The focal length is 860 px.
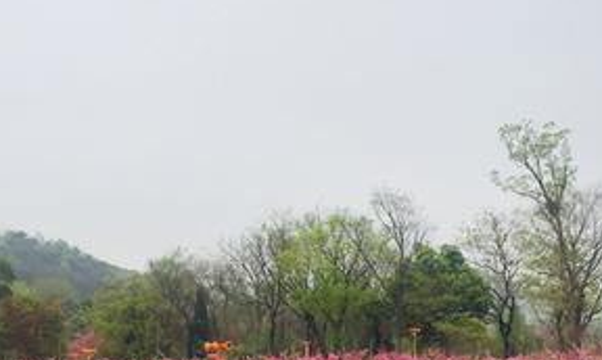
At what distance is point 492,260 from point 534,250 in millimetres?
4851

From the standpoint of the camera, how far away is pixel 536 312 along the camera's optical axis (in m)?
39.6

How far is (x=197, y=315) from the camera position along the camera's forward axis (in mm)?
40218

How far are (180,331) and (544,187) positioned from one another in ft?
57.9

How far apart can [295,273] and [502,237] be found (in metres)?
9.90

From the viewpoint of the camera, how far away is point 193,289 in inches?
1657

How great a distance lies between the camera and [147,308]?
129ft

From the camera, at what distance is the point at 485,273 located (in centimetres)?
4285

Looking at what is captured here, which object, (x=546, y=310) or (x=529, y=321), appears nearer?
(x=546, y=310)

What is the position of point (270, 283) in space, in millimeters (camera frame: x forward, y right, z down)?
(45053, -1625, 5472)

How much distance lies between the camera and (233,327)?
45.7m

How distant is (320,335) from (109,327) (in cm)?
1078

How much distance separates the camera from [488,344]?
40942mm

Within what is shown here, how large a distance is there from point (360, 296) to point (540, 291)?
8261 mm

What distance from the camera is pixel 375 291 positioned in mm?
41662

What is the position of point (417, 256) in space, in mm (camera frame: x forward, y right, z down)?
(43261, 5691, 3840)

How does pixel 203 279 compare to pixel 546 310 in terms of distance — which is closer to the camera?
pixel 546 310

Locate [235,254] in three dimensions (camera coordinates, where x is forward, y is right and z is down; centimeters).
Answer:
(4738, -368, 414)

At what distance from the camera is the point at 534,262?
36920 mm

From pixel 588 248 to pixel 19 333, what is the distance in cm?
2419
